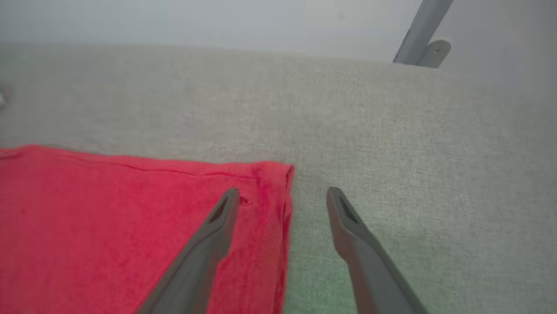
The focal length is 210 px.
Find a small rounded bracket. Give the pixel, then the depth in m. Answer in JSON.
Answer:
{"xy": [436, 52], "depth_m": 0.389}

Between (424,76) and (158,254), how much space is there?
284 millimetres

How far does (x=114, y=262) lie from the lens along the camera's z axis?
0.124 m

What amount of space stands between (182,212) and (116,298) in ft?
0.187

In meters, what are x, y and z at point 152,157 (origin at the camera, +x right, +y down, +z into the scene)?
(-0.102, 0.001, 0.171)

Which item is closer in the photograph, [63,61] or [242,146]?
[242,146]

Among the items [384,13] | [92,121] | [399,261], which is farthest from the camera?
[384,13]

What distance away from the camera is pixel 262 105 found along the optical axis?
19.8 centimetres

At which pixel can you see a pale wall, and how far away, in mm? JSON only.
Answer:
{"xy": [217, 22], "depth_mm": 373}

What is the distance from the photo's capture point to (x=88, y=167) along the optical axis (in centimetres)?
15.5

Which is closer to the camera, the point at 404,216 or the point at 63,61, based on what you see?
the point at 404,216

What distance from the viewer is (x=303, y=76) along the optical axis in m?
0.218

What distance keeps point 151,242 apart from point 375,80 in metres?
0.237

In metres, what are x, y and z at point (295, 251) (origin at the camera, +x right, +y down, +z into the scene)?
(0.011, 0.061, 0.137)

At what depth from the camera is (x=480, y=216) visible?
14.5 centimetres

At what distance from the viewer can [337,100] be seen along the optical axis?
20.1cm

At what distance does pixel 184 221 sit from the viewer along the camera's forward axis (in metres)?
0.136

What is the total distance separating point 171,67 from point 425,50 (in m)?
0.434

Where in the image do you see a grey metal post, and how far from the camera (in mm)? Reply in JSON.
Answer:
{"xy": [421, 30], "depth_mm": 354}

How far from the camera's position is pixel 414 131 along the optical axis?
0.184 meters
